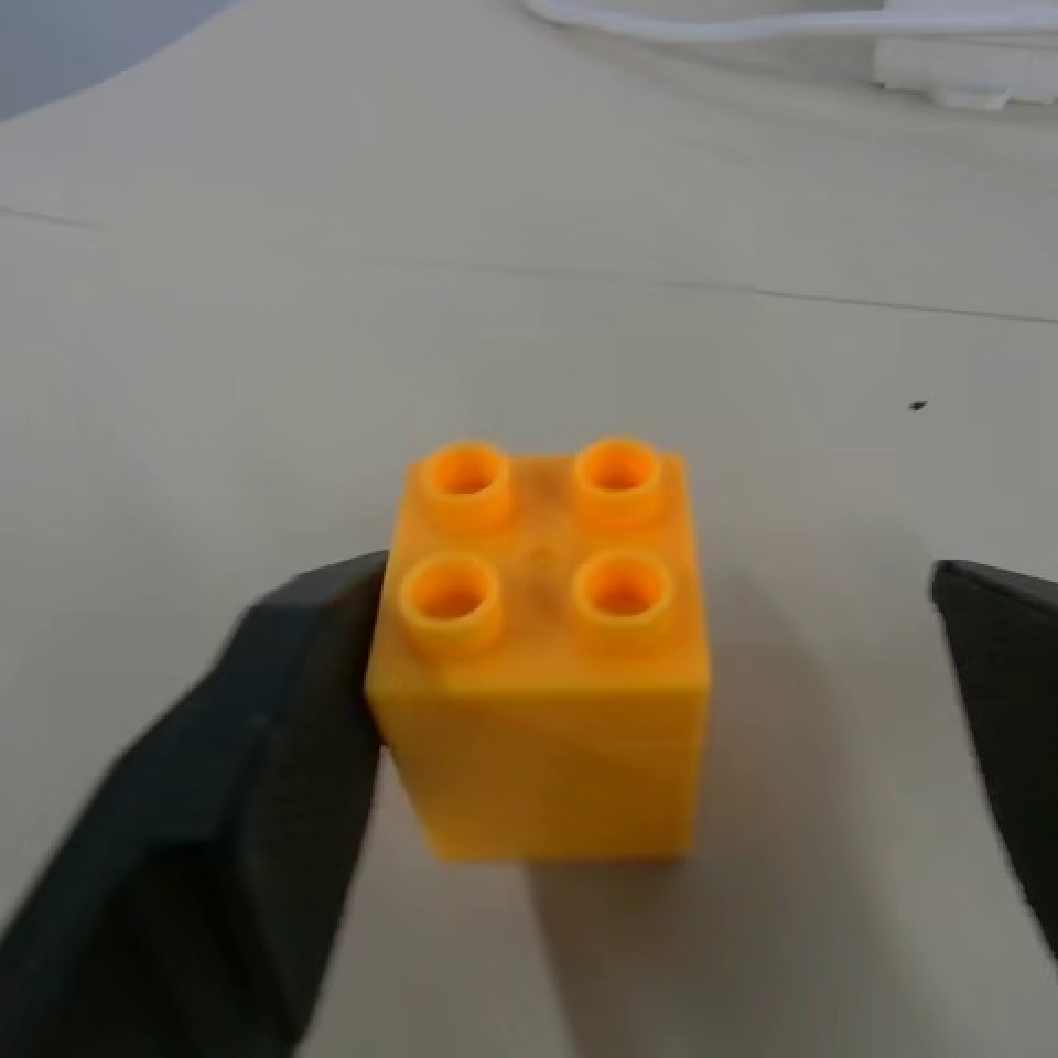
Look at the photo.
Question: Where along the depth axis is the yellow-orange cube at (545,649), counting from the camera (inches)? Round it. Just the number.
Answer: 3

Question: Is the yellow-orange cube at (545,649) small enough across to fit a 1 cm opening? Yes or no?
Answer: no

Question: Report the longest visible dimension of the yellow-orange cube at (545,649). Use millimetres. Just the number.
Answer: 46

